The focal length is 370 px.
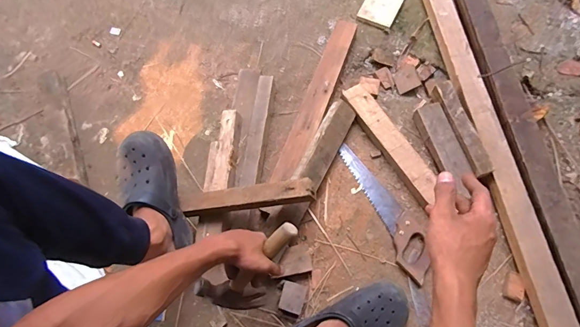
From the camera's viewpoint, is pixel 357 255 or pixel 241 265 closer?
pixel 241 265

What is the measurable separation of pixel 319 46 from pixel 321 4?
141 mm

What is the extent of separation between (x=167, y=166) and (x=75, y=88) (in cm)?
51.8

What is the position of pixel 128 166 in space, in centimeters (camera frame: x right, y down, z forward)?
(-32.9, 0.7, 73.7)

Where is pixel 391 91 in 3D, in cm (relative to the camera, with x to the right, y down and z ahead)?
(28.1, -20.0, 102.5)

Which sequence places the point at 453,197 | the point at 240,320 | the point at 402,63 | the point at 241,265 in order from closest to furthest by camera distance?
1. the point at 453,197
2. the point at 241,265
3. the point at 240,320
4. the point at 402,63

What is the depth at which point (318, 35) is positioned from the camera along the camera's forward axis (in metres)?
1.061

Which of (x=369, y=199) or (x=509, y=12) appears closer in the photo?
(x=369, y=199)

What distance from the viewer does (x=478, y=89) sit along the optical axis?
0.931 m

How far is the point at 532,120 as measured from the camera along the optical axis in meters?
0.893

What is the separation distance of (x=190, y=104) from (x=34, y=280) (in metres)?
0.684

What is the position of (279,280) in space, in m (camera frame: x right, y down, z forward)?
(-0.024, 0.266, 0.824)

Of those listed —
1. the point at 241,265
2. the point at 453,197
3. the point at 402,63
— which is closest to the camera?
the point at 453,197

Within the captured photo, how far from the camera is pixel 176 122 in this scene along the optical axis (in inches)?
38.94

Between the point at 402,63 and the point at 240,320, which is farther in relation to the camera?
the point at 402,63

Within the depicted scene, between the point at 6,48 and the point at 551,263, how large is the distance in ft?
5.102

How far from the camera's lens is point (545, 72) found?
100.1 cm

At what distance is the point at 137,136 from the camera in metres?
0.722

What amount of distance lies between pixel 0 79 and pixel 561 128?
59.74 inches

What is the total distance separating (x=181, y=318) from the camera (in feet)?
2.698

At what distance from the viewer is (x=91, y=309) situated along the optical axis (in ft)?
1.219

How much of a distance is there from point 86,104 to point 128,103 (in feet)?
0.394

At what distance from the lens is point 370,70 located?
104.7 cm
